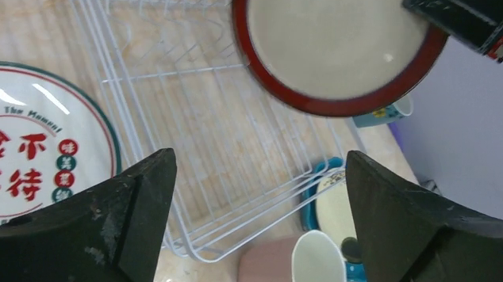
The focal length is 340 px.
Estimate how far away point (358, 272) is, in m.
0.497
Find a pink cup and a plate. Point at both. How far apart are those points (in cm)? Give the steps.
Pink cup: pixel (290, 268), depth ~ 33.6 cm
Plate: pixel (325, 27), depth ~ 32.1 cm
Gap across the image ~ 23.6 cm
Depth gap = 33.6 - 32.1 = 1.5 cm
Straight-line distance = sqrt(gap across the image**2 + depth gap**2) = sqrt(23.6**2 + 1.5**2) = 23.6 cm
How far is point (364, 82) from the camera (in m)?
0.324
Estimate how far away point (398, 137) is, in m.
0.843
